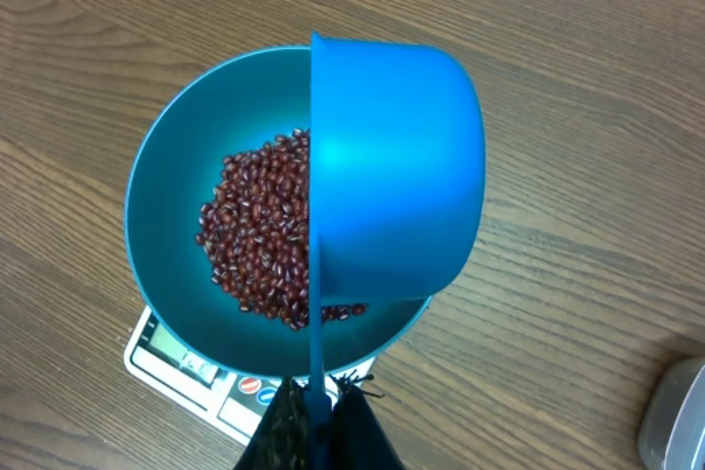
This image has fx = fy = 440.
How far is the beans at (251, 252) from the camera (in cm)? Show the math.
True size ≈ 10.1 cm
Edges: (251, 150), (251, 312)
Size in the image = 312 − 150 = 162 px
Depth = focal length × true size / size in the image = 440 × 10.1 / 162 = 27.4 cm
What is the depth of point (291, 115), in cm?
27.7
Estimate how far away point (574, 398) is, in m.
0.289
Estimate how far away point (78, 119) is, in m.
0.352
